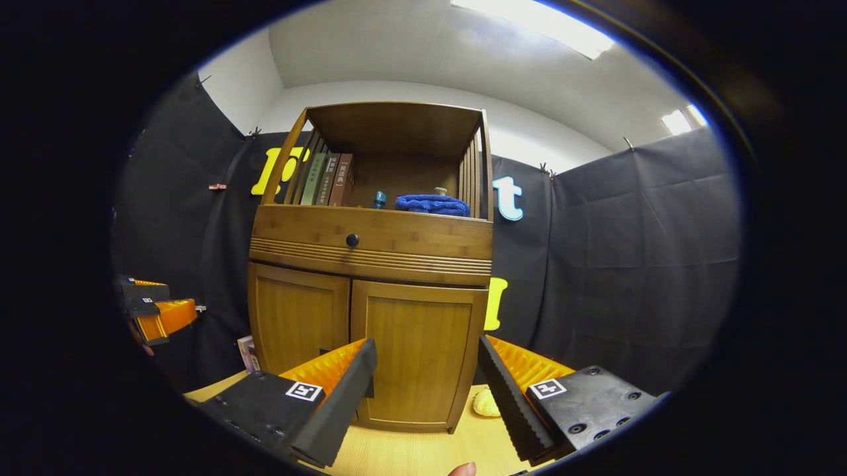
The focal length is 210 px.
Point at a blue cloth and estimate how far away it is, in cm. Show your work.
Location: (425, 203)
Endpoints: (396, 200), (469, 207)
Span in the image = sqrt((469 - 396)**2 + (207 - 200)**2) = 73 px
Actual span ~ 17.1 cm
Depth = focal length * actual span / span in the image = 210 * 17.1 / 73 = 49.2 cm
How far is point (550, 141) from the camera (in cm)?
131.1
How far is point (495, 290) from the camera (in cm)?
98.0
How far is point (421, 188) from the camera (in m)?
0.793
